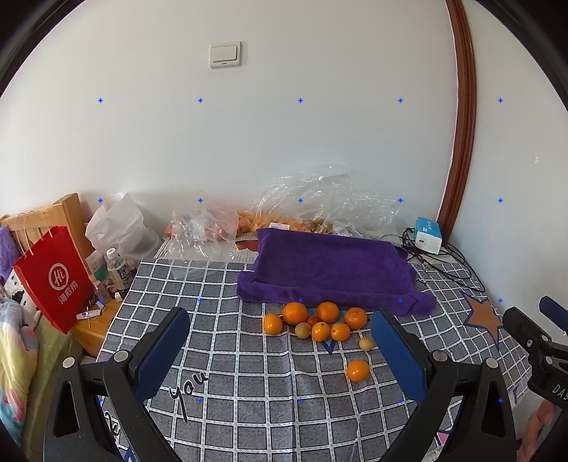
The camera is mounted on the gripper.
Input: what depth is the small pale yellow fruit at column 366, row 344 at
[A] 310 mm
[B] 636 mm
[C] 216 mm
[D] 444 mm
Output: A
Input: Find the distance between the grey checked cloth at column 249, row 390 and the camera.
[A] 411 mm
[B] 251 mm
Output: B
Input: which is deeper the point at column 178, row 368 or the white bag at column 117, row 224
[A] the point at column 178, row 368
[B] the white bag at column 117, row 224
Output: B
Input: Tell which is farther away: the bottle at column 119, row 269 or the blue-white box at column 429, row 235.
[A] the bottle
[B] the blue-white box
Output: B
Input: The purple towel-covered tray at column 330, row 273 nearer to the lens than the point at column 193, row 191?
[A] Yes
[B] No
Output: A
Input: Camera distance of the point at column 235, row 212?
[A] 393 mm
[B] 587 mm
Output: B
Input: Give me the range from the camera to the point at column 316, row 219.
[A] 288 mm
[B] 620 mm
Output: B
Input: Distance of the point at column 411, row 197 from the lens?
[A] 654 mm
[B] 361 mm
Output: A
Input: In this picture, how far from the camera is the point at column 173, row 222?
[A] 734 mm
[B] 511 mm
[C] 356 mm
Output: B
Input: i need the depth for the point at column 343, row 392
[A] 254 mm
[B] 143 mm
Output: A
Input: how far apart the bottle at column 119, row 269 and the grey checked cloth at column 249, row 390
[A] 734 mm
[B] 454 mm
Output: B
